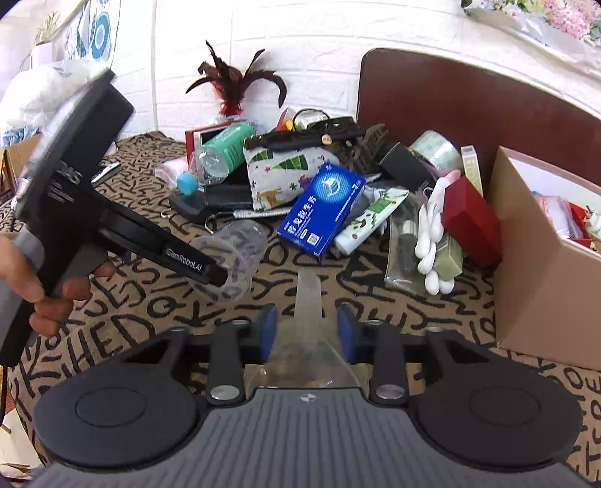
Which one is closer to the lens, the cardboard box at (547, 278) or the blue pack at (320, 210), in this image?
The cardboard box.

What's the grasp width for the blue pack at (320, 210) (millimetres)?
Approx. 58 millimetres.

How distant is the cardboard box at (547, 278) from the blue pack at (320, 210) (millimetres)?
Approx. 240 millimetres.

